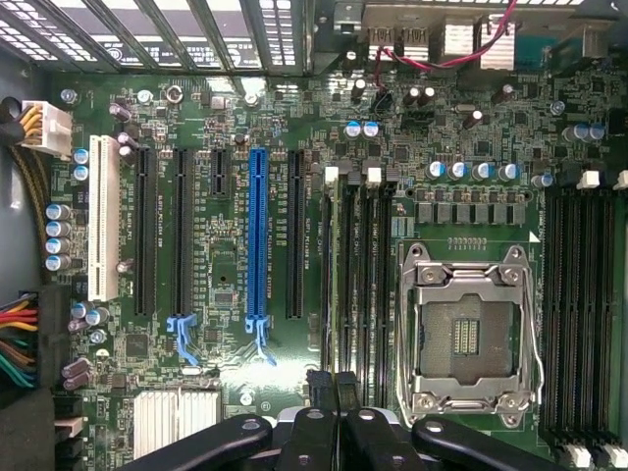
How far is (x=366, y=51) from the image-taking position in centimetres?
20.6

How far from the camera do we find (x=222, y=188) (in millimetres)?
208

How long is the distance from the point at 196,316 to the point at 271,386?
0.06 m

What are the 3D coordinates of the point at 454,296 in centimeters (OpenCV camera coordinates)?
(7.6, 3.1, 20.8)

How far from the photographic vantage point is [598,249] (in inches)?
8.48

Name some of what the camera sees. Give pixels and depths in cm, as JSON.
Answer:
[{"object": "empty CPU socket", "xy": [470, 334], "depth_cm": 21.3}, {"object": "motherboard", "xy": [226, 275], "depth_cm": 21.4}]

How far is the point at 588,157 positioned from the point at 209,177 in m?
0.21

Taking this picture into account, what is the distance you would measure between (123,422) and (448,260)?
0.666 feet

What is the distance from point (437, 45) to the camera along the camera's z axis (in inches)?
7.74

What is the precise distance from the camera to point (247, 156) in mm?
213

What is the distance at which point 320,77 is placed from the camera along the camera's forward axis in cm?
21.3

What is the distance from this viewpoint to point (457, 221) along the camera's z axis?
0.21 metres

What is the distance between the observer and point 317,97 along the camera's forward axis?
21.3 centimetres

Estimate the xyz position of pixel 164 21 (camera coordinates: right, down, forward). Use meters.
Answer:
(-0.063, -0.092, 0.161)

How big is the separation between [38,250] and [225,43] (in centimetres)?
14.9
